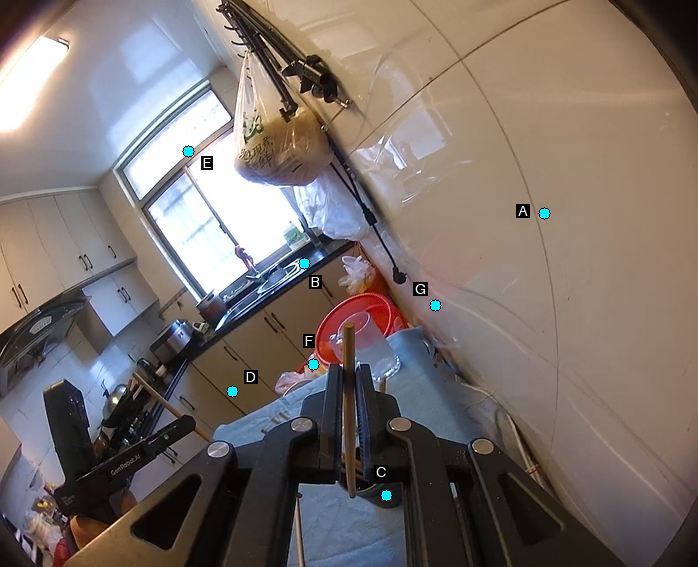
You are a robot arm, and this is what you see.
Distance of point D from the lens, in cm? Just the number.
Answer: 181.3
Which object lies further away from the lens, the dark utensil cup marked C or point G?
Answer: point G
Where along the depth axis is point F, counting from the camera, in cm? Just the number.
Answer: 109.1
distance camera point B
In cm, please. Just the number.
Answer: 175.2
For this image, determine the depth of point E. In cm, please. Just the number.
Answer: 174.4
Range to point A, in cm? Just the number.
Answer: 13.9
